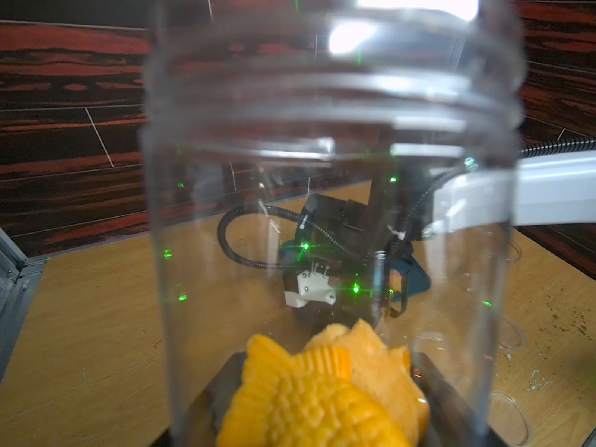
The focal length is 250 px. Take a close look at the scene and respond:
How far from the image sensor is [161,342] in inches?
17.19

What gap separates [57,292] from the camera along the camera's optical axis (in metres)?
0.521

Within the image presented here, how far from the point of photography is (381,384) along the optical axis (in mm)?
55

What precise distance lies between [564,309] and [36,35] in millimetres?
1030

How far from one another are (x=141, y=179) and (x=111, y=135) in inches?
3.71

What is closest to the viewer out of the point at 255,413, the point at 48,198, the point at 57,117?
the point at 255,413

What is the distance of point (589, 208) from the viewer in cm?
18.1

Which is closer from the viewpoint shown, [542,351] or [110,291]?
[542,351]

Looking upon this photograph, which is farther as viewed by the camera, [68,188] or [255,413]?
[68,188]

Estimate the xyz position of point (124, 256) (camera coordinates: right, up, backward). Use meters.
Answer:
(-0.370, -0.068, -0.587)

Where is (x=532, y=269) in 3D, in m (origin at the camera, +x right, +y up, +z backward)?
(0.571, -0.106, -0.549)

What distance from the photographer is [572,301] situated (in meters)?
0.482

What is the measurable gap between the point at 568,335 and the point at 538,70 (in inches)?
23.45

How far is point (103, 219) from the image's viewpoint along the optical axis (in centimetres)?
59.3

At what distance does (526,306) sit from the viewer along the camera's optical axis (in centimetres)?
47.4

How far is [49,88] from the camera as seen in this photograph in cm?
44.7

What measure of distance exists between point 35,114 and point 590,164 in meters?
0.722
